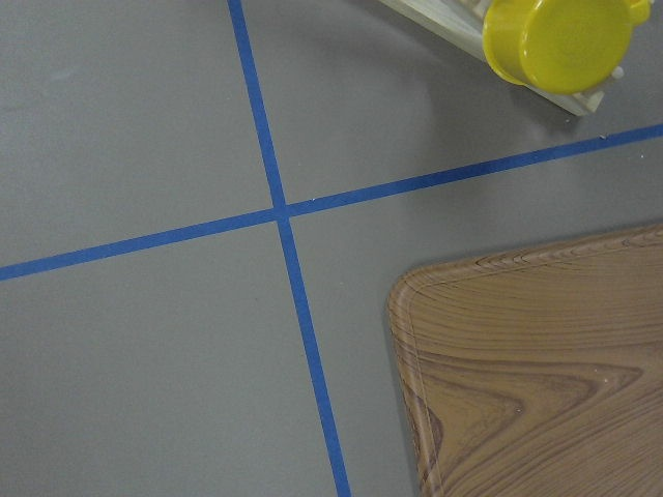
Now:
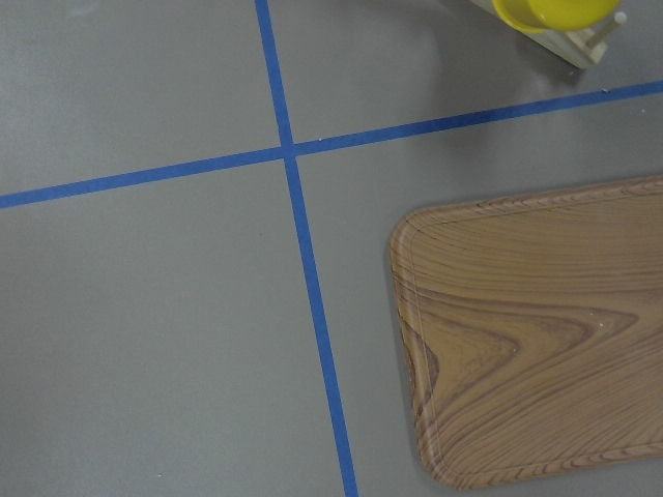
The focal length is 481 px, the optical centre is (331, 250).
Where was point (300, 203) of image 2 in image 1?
[296, 266]
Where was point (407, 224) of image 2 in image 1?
[405, 285]
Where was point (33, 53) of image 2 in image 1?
[13, 120]
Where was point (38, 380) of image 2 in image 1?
[34, 458]
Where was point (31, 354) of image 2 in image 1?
[25, 432]
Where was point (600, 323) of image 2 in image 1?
[604, 379]
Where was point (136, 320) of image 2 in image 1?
[131, 393]
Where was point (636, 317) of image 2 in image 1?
[641, 371]
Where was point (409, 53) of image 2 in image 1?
[402, 106]
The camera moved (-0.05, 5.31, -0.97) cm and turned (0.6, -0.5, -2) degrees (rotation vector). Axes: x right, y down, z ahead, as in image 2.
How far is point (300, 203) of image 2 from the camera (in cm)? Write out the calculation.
Match in image 1: (296, 266)
Lens distortion: small
With the camera's turn undone = (296, 266) rotated by (-0.6, 0.5, 2) degrees = (300, 270)
Parallax in y = 270 - 203 = 67 px
Pixels from centre = 270 - 250 = 20 px
Depth = (focal length * move down - pixels from centre * move ahead) / parallax = (481 * 5.31 - 20 * (-0.97)) / 67 = (2554.11 - (-19.4)) / 67 = 2573.51 / 67 = 38.4 cm
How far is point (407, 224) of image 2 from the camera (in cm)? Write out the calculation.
Match in image 1: (405, 285)
Lens distortion: small
With the camera's turn undone = (405, 285) rotated by (-0.6, 0.5, 2) degrees = (408, 293)
Parallax in y = 293 - 224 = 69 px
Pixels from centre = 293 - 250 = 43 px
Depth = (focal length * move down - pixels from centre * move ahead) / parallax = (481 * 5.31 - 43 * (-0.97)) / 69 = (2554.11 - (-41.71)) / 69 = 2595.82 / 69 = 37.6 cm
